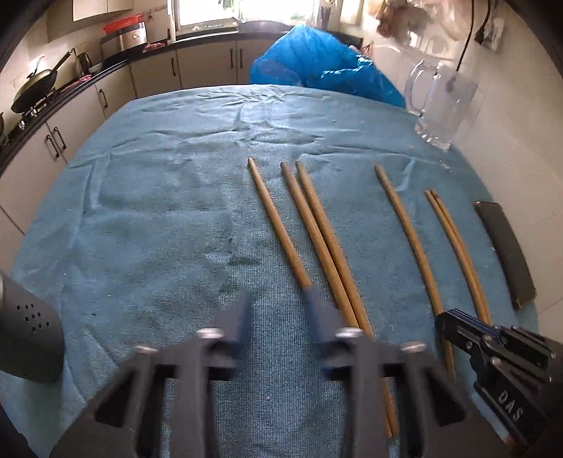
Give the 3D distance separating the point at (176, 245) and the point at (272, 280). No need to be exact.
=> 0.07 m
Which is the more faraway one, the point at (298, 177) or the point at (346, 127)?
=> the point at (346, 127)
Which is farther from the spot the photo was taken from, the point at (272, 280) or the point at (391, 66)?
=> the point at (391, 66)
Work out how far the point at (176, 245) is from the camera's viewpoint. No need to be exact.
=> 0.15 m
